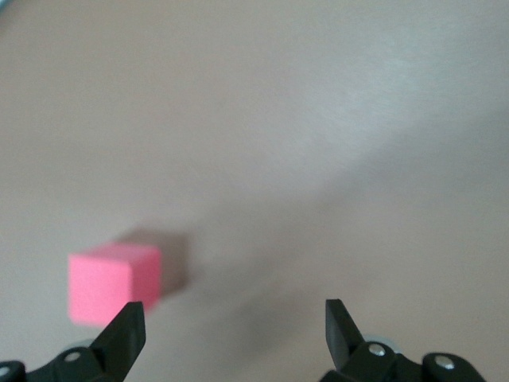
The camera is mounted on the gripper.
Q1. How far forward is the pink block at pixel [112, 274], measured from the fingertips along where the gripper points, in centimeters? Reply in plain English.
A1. Around 10.5 centimeters forward.

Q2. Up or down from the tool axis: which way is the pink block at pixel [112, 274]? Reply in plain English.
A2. Move down.

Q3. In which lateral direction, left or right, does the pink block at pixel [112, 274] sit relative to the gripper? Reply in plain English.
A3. Left.

